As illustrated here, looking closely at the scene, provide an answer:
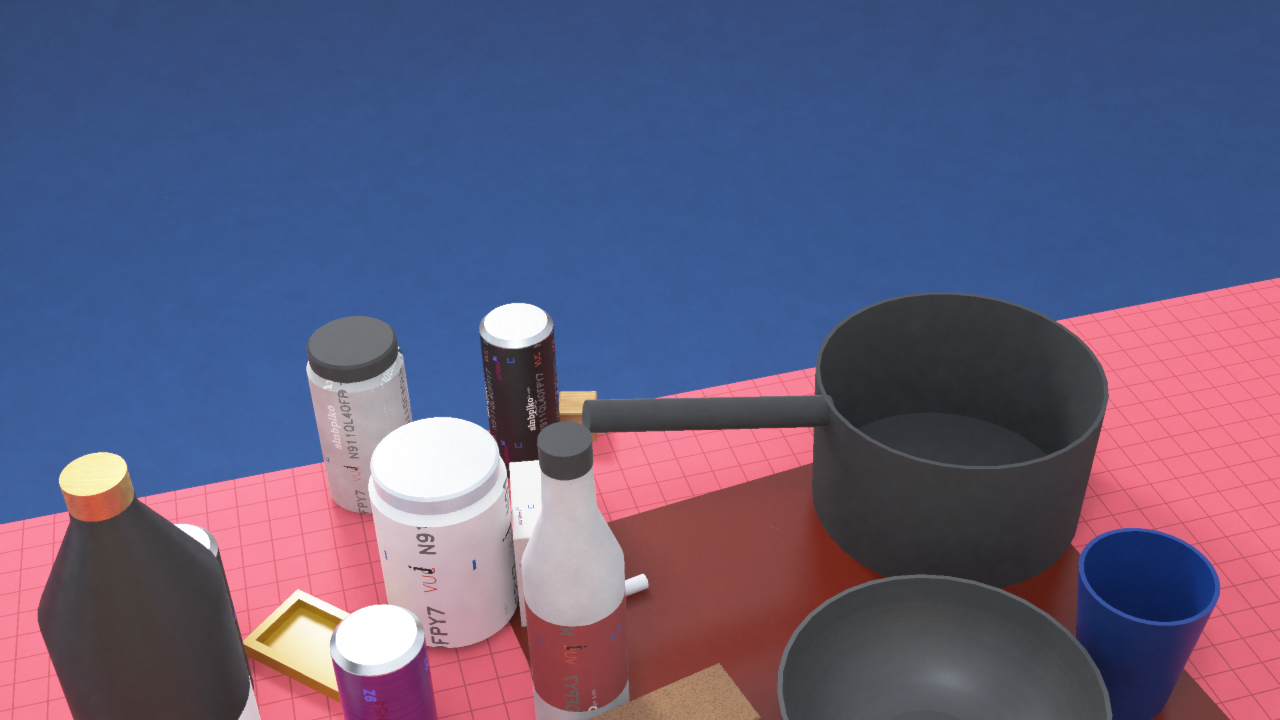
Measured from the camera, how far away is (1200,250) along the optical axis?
9.305ft

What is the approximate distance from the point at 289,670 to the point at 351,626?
0.17m

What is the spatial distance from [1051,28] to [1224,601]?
2781 millimetres

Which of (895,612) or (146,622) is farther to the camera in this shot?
(895,612)

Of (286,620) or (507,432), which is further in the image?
(507,432)

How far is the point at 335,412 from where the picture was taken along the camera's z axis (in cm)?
106.9

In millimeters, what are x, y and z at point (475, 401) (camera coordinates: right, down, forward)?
(-271, 68, 2524)

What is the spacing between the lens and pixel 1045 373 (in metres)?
1.13

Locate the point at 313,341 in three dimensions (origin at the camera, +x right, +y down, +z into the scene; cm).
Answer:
(-22.8, -1.3, 107.1)

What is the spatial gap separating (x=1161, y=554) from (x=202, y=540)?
0.59 m

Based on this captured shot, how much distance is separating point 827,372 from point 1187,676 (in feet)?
1.04

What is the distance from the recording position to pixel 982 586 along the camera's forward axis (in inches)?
38.05

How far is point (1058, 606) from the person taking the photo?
104.2 centimetres

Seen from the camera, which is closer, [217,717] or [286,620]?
[217,717]

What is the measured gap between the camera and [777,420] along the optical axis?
3.382 ft

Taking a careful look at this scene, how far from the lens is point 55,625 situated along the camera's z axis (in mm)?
720

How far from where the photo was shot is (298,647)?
1.02 meters
